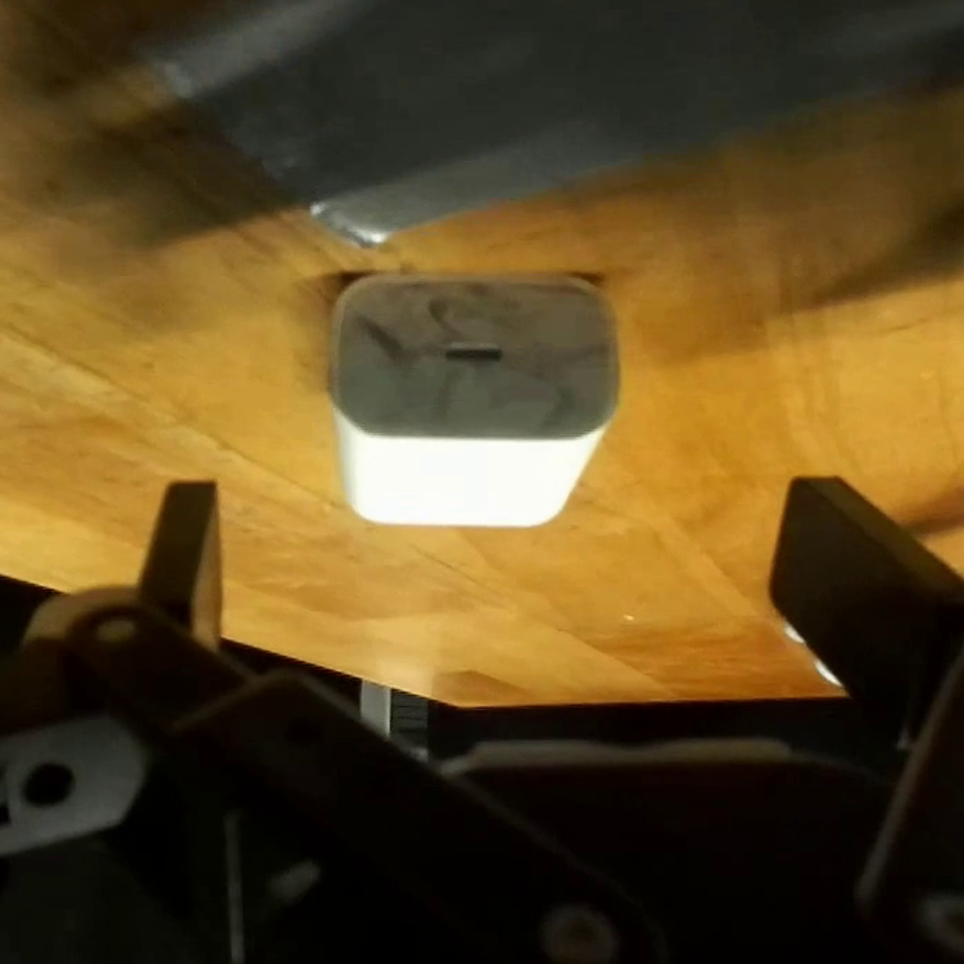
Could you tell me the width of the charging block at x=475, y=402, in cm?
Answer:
roughly 4.1 cm
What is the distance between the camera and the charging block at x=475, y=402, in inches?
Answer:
roughly 5.7 in
